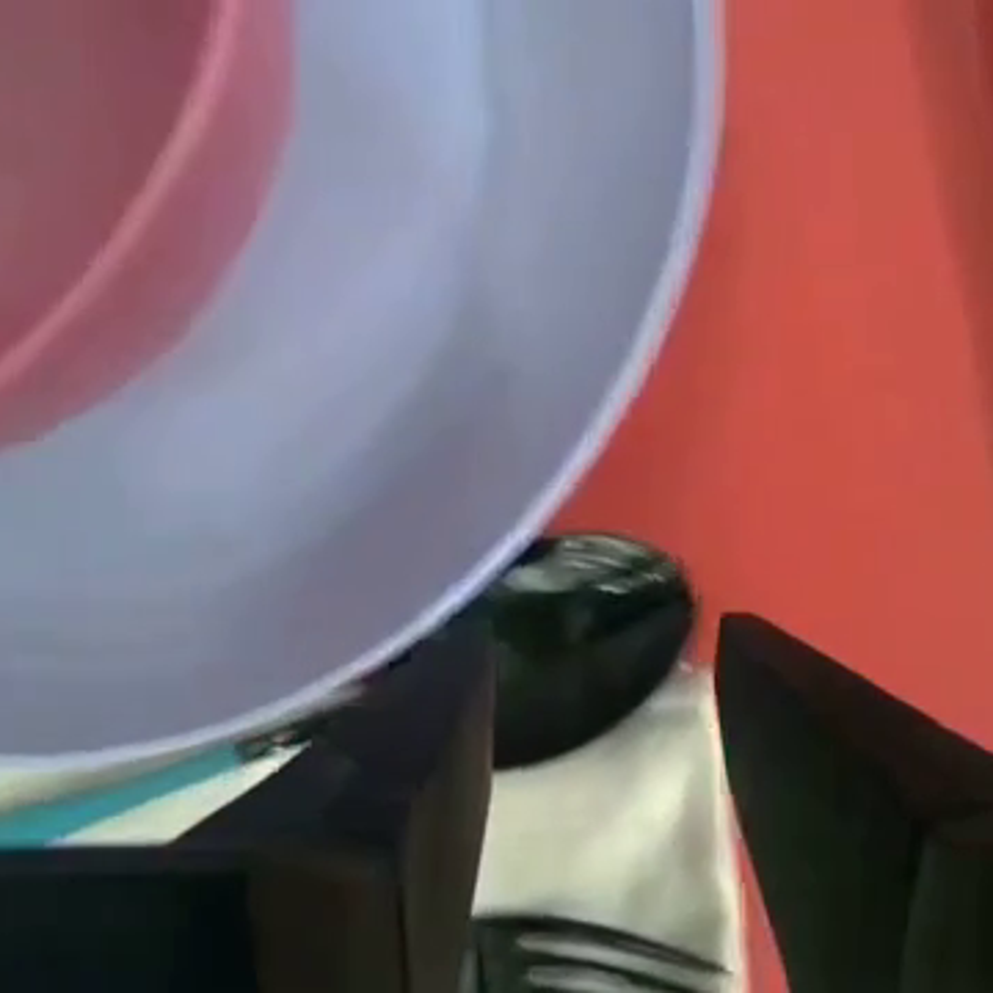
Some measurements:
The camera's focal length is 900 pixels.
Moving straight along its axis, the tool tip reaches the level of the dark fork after 1.4 in.
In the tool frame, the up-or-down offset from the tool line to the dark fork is 3.5 in down.
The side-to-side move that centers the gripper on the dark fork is 0.2 in to the left.
